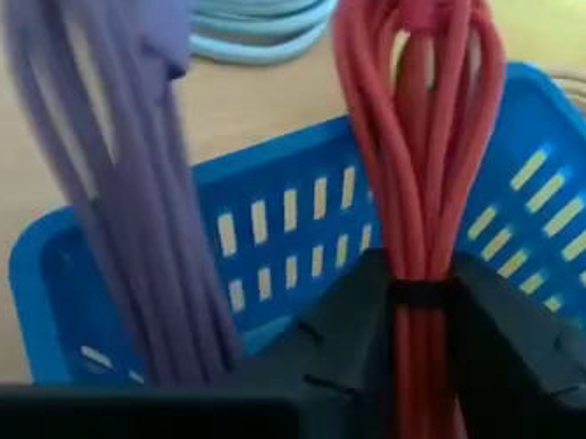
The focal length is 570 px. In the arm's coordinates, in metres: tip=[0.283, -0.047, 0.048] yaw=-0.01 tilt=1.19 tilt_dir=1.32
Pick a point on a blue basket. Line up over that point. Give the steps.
Blue basket: at (565, 232)
Going straight down, the gripper lands at: (277, 391)
Gap right in the image ≈ 0.043 m
Gap up in the image ≈ 0.024 m
Image right, in the arm's axes = (cos(yaw), sin(yaw)) = (cos(-0.01), sin(-0.01)) = (1.000, -0.010)
Image up, in the arm's axes = (-sin(yaw), cos(yaw)) = (0.010, 1.000)
Move = gap right × image right + gap up × image up = 0.043 × (1.000, -0.010) + 0.024 × (0.010, 1.000) = (0.043, 0.024) m
New position = tip + move = (0.283, -0.047) + (0.043, 0.024) = (0.326, -0.023) m
Distance to move = √(0.043² + 0.024²) = 0.049 m
Already lined up (within 0.02 m)? 0.049 ≥ 0.02, so no
